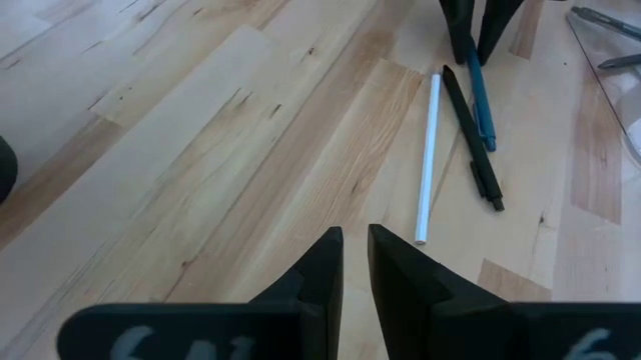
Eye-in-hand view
is the black pen at (479, 164) on the gripper's right side
[1] Yes
[2] No
-> 1
How far is the black pen at (479, 164) beyond where the jaws currently end, along the gripper axis?
[1] 27.5cm
[2] 7.1cm
[3] 54.0cm
[4] 14.0cm
-> 4
